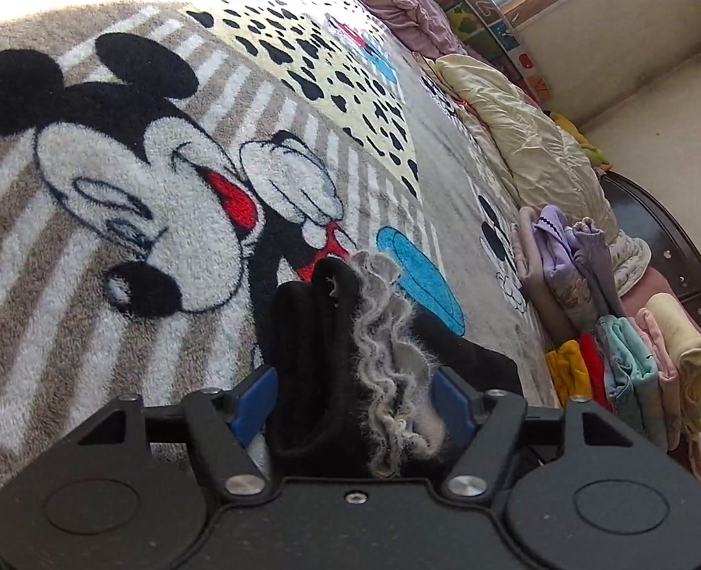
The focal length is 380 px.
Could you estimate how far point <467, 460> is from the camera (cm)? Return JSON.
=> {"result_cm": 6.6}
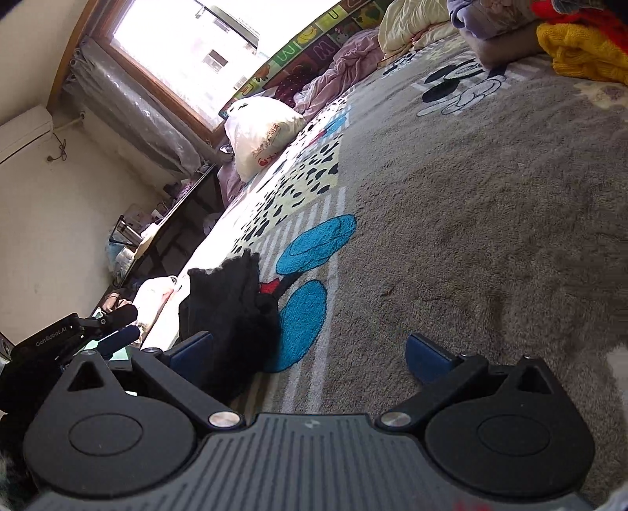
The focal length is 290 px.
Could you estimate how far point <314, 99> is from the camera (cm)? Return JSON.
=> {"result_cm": 117.4}
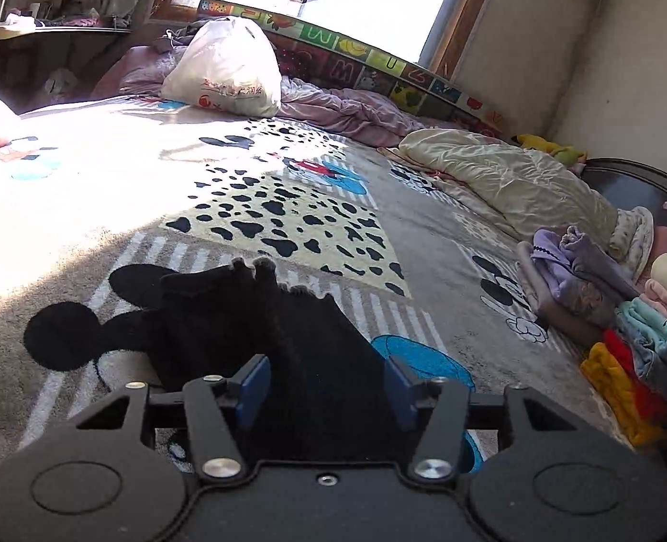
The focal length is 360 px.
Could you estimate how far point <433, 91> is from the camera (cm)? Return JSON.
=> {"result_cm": 157.4}
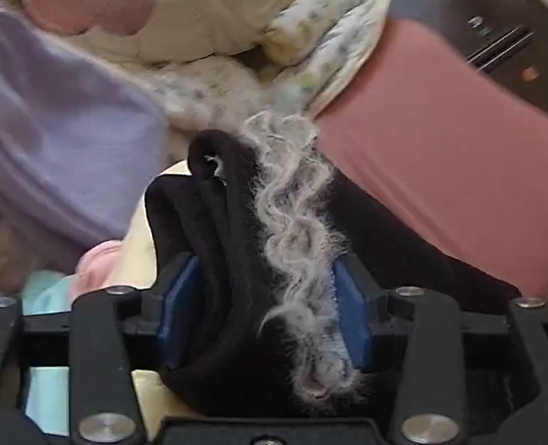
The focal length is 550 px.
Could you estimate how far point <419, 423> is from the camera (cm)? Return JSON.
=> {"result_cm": 6.5}
